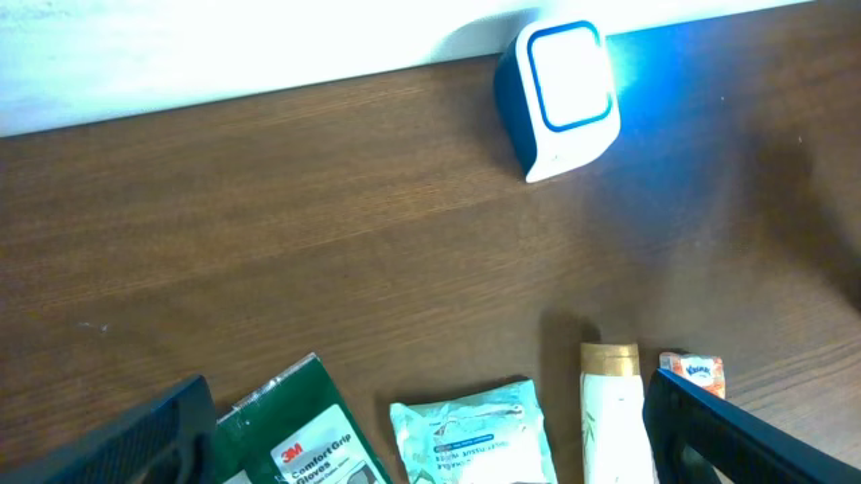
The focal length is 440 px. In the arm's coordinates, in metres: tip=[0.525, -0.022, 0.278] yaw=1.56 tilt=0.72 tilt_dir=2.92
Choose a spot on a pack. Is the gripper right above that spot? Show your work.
Pack: at (288, 438)
Spot straight below the gripper: (368, 361)
Error right in the picture ~ -0.058 m
Error up in the picture ~ -0.059 m
Picture right, in the arm's axes = (cos(yaw), sin(yaw)) = (cos(1.56), sin(1.56)) = (0.011, 1.000)
Picture up, in the arm's axes = (-sin(yaw), cos(yaw)) = (-1.000, 0.011)
Move = error right * picture right + error up * picture up = -0.058 * (0.011, 1.000) + (-0.059) * (-1.000, 0.011) = (0.058, -0.059) m
Goal = tip + move = (0.525, -0.022) + (0.058, -0.059) = (0.583, -0.081) m
Distance to move = sqrt(0.058**2 + (-0.059)**2) = 0.083 m
Lined up (within 0.02 m)? 0.083 >= 0.02, so no
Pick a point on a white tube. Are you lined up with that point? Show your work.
White tube: at (616, 451)
Spot straight below the gripper: (368, 361)
Error right in the picture ~ 0.204 m
Error up in the picture ~ -0.070 m
Picture right, in the arm's axes = (cos(yaw), sin(yaw)) = (cos(1.56), sin(1.56)) = (0.011, 1.000)
Picture up, in the arm's axes = (-sin(yaw), cos(yaw)) = (-1.000, 0.011)
Move = error right * picture right + error up * picture up = 0.204 * (0.011, 1.000) + (-0.070) * (-1.000, 0.011) = (0.072, 0.203) m
Goal = tip + move = (0.525, -0.022) + (0.072, 0.203) = (0.597, 0.181) m
Distance to move = sqrt(0.072**2 + 0.203**2) = 0.215 m
Lined up (within 0.02 m)? 0.215 >= 0.02, so no
